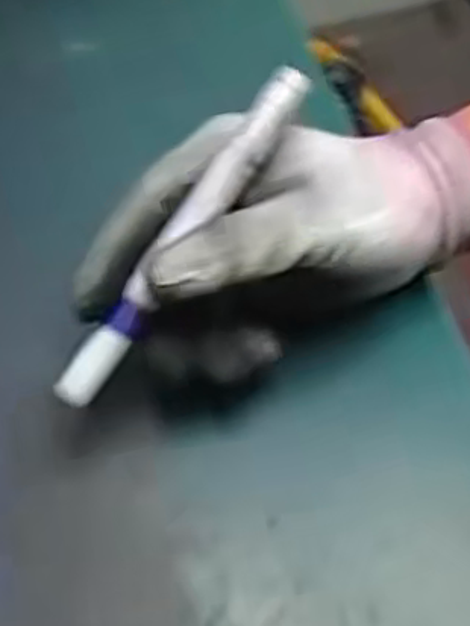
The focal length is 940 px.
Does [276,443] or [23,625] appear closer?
[23,625]

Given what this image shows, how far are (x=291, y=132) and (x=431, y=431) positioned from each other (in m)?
0.124

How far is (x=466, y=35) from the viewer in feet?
5.536

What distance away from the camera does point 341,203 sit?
33.7cm

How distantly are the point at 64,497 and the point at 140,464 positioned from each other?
0.031m

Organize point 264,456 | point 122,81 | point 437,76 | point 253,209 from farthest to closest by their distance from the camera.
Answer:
1. point 437,76
2. point 122,81
3. point 264,456
4. point 253,209

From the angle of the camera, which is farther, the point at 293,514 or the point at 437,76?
the point at 437,76

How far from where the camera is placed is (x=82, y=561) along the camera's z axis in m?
0.346

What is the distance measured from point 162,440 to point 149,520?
31 millimetres

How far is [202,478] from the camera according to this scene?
361 mm

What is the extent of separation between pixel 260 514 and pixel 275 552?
0.015 metres

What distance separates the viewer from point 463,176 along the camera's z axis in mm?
372

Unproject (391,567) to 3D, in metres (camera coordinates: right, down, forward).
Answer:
(0.054, 0.088, 0.342)

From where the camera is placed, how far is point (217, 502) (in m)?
0.357

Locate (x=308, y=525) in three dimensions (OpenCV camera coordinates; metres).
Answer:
(0.026, 0.076, 0.352)

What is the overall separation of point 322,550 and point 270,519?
0.021 m

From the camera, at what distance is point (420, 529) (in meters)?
0.347

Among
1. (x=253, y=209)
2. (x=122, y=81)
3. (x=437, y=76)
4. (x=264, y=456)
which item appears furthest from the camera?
(x=437, y=76)

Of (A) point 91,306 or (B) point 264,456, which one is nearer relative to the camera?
(A) point 91,306

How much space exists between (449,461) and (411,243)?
0.081m

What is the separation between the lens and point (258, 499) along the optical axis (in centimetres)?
35.6

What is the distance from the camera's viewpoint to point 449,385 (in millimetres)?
369

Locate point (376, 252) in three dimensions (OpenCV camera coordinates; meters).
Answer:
(0.052, -0.022, 0.348)
